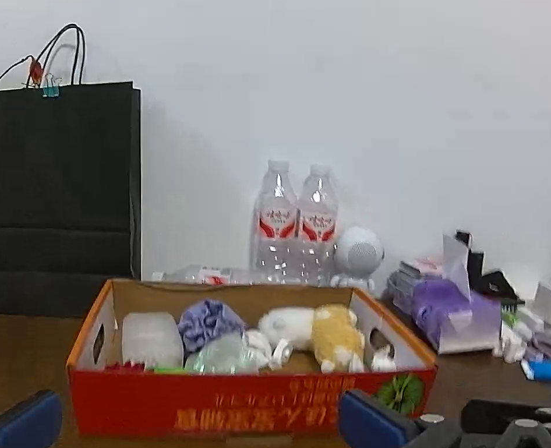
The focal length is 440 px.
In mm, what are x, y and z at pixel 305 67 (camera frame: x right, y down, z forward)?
(54, -250, 668)

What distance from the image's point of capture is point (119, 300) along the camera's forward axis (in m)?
0.51

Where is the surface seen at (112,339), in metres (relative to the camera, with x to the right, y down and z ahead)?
(-0.196, 0.138, 0.486)

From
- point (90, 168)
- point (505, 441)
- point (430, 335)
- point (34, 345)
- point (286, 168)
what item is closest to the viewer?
point (505, 441)

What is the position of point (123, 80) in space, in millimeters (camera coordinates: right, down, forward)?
(-225, -229, 618)

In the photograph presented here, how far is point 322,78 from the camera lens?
0.68 metres

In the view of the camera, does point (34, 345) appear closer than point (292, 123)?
Yes

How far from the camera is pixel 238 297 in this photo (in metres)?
0.54

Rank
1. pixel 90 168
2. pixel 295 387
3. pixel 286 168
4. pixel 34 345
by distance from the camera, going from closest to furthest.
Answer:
pixel 295 387
pixel 34 345
pixel 90 168
pixel 286 168

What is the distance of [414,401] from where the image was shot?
36.5cm

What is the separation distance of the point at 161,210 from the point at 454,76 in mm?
570

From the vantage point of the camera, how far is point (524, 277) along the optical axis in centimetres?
83.0

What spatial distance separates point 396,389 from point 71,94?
515mm

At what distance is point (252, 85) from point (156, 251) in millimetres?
306

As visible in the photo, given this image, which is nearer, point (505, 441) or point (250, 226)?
point (505, 441)

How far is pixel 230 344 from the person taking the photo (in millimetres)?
389

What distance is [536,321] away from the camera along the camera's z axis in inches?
25.12

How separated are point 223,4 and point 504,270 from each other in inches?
28.36

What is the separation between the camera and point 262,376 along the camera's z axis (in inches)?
12.74

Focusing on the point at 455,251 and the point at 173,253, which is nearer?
the point at 455,251

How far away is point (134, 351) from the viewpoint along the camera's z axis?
1.337 feet

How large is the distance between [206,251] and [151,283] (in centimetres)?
18.3

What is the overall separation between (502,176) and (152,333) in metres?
0.71
